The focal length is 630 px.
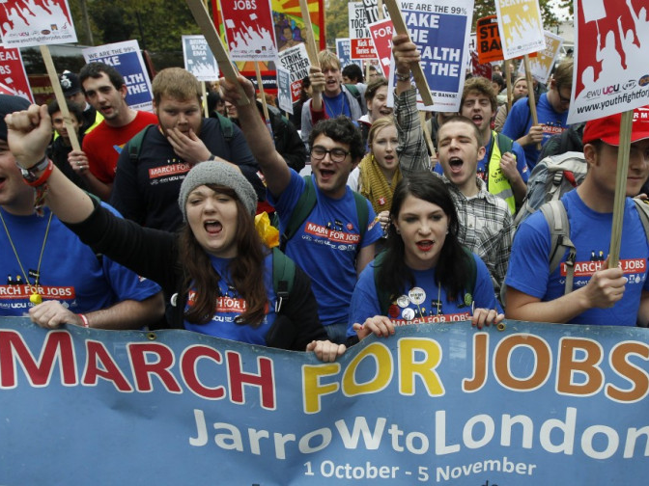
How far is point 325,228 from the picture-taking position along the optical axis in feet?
11.6

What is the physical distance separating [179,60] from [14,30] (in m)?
25.1

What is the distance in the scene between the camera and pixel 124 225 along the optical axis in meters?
2.49

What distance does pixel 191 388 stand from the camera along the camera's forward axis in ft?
7.89

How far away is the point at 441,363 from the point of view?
7.73 feet

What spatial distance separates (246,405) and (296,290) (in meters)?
0.51

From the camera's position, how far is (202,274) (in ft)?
8.35

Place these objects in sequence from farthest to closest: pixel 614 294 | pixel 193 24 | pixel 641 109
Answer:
pixel 193 24 > pixel 641 109 > pixel 614 294

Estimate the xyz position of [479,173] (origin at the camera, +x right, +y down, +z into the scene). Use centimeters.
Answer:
(107, -48, 436)

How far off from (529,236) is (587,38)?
2.50ft

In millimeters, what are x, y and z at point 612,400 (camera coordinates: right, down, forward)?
(1051, 576, 2311)

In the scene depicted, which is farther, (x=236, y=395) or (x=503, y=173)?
(x=503, y=173)

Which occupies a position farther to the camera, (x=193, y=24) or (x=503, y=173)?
(x=193, y=24)

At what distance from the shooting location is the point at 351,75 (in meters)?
10.6

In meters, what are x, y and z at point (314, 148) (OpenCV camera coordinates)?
(-0.06, -0.55, 3.70)

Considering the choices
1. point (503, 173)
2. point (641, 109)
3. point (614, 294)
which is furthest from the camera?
point (503, 173)

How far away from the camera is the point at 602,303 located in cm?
227

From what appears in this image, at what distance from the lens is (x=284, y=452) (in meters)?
2.38

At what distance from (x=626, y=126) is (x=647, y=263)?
665 millimetres

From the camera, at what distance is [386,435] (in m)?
2.36

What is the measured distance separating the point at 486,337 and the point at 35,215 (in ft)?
6.00

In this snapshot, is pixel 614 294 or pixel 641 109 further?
pixel 641 109

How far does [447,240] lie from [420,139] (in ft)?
3.31
